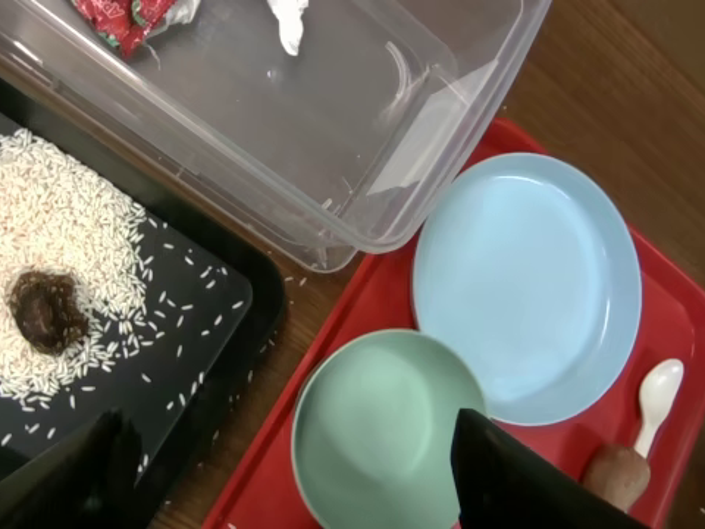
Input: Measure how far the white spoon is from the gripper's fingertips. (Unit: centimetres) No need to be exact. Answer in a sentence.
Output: The separation between the fingertips and the white spoon measures 39 cm.
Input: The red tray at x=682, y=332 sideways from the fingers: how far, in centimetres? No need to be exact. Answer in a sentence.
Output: In the left-right direction, the red tray is displaced from the claw by 32 cm to the right.
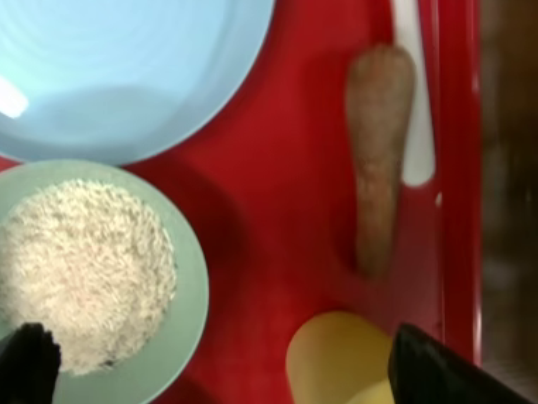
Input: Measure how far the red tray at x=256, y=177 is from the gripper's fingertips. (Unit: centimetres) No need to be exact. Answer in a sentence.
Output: The separation between the fingertips and the red tray measures 16 cm.
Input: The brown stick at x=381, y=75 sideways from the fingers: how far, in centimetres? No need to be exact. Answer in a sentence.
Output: In the left-right direction, the brown stick is displaced from the claw by 7 cm to the right.
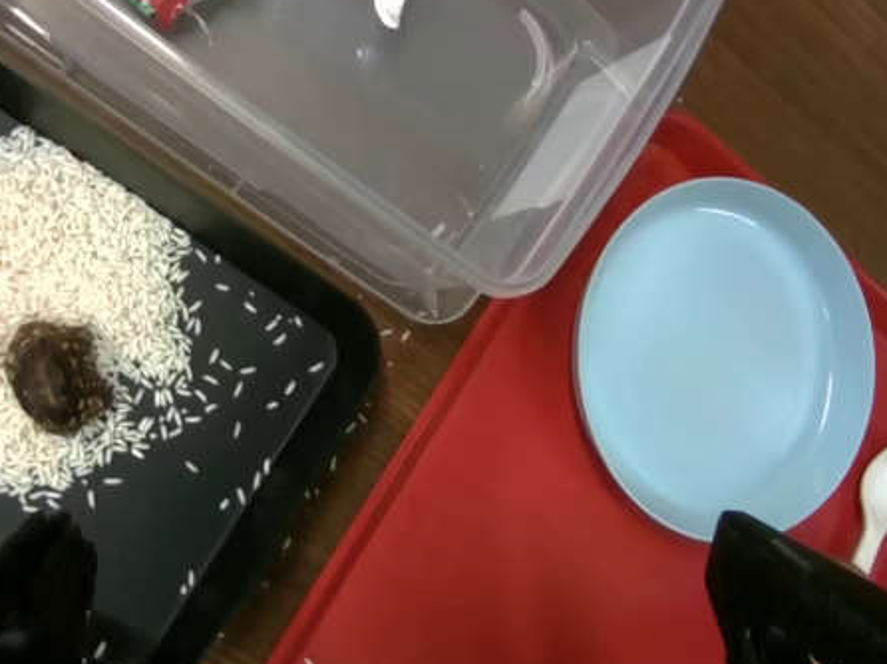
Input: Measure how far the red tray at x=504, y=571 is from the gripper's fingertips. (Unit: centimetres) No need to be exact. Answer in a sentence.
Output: The separation between the fingertips and the red tray measures 23 cm.
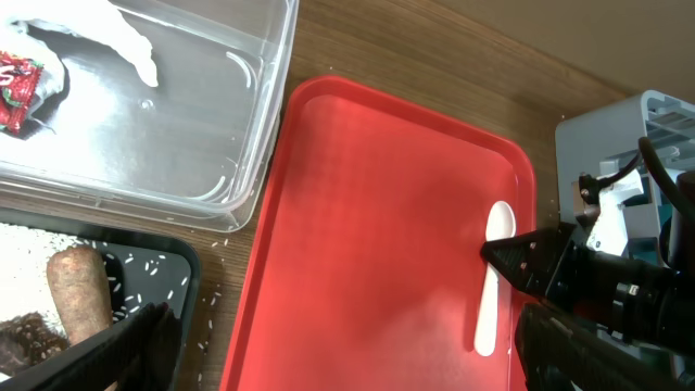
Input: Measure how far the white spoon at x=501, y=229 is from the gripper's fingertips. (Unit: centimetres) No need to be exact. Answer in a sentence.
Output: The separation between the fingertips and the white spoon at x=501, y=229 measures 34 cm.
